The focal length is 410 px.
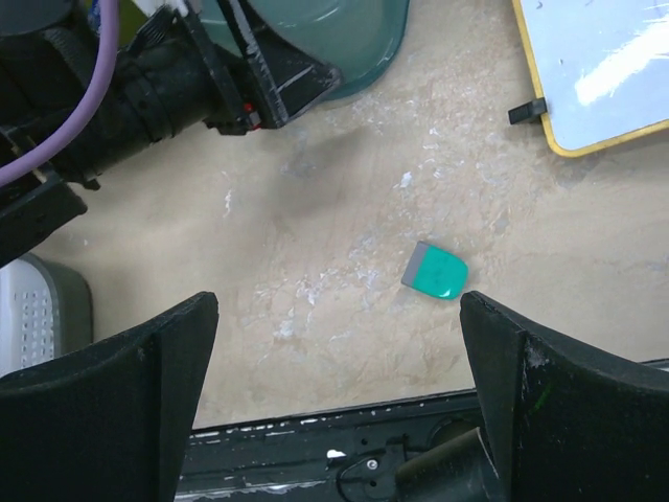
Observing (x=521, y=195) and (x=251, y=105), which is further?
(x=521, y=195)

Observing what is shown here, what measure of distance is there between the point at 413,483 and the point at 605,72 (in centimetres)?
33.2

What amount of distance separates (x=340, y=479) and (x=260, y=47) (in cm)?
38.7

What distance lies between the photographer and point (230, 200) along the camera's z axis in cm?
43.6

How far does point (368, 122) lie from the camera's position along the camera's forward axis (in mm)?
405

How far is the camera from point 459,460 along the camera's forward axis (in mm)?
260

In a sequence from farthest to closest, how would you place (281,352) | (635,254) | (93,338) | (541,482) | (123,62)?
(93,338) > (281,352) > (635,254) > (123,62) > (541,482)

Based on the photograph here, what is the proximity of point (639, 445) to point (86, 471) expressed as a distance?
3.64 inches

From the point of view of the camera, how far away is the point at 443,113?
389 mm

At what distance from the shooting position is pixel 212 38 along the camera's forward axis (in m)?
0.304

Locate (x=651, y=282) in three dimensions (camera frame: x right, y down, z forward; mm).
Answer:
(268, 23, 350)

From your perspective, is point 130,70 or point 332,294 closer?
point 130,70

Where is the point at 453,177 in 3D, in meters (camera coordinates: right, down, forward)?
(0.105, -0.075, 0.387)

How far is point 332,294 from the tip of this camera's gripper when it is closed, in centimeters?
26.3

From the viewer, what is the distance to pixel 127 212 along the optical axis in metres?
0.463

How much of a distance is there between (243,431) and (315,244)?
21.1 centimetres

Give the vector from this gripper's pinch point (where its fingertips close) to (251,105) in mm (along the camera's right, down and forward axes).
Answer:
(-65, -127, 151)

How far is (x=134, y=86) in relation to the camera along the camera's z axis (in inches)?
10.22

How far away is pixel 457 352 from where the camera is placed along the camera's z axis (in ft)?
1.264

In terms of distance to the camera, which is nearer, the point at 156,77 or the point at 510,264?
the point at 156,77

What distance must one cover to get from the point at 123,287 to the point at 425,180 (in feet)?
1.157

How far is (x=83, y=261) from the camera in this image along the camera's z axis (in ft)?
1.561

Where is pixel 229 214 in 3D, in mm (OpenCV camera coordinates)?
(-119, -44, 436)

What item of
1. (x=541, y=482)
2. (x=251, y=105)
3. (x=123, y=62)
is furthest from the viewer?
(x=251, y=105)

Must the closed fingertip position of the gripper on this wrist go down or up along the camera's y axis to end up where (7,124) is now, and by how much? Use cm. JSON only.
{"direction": "up", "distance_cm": 8.5}

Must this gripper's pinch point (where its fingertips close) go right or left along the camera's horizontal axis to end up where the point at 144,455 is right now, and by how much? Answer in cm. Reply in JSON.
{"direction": "left", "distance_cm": 4.5}

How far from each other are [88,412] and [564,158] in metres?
0.400
